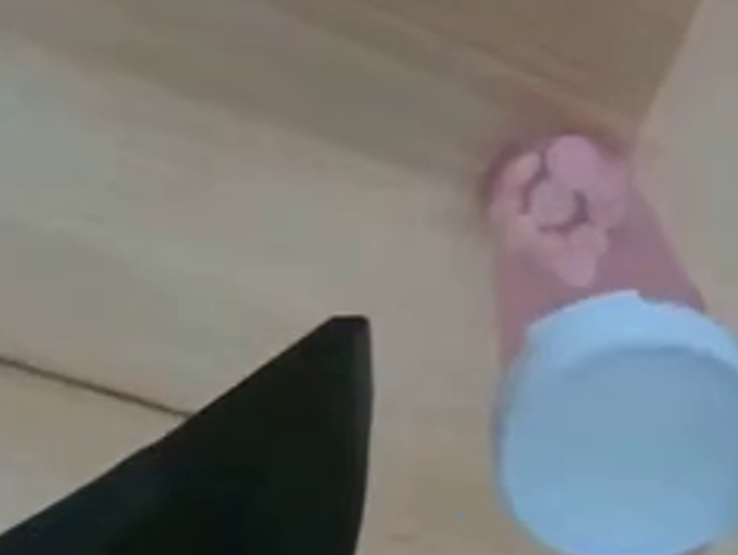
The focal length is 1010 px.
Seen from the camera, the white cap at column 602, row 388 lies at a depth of 90 millimetres.
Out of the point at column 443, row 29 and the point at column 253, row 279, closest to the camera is the point at column 443, row 29.
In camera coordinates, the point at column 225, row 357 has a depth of 173 millimetres.
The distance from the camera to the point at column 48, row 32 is 150 millimetres.
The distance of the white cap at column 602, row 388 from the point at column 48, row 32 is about 100 millimetres.
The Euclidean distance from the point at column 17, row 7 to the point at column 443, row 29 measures 61 millimetres.
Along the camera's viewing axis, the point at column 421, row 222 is 157 millimetres out.
